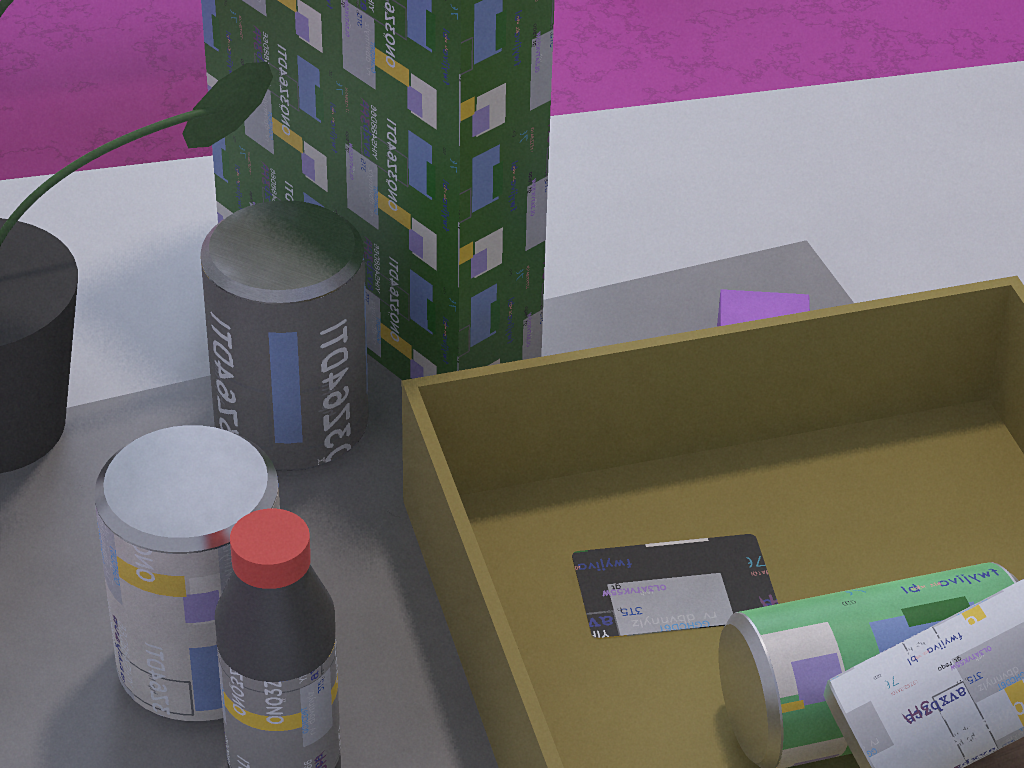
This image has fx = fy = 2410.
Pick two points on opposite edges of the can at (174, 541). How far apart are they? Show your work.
Real size ≈ 12.3 cm
Endpoints: (132, 699), (206, 426)
Apparent size = √((206 − 132)² + (699 − 426)²) = 283 px
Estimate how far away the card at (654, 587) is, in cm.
109.5
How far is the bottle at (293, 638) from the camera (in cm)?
93.9
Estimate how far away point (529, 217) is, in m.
1.12
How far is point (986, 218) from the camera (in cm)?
130.1
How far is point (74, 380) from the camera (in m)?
1.19
